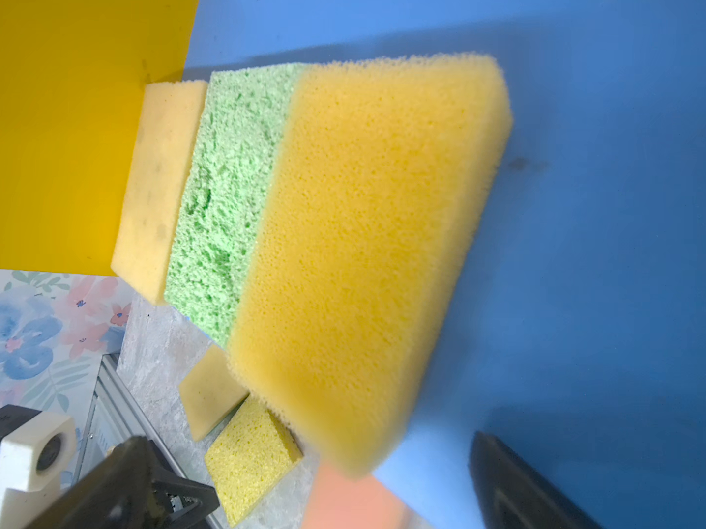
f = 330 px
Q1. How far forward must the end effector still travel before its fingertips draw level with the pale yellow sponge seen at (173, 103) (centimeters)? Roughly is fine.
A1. 14

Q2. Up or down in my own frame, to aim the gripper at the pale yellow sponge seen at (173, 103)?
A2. up

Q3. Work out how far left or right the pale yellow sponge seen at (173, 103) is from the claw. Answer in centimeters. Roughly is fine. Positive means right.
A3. -7

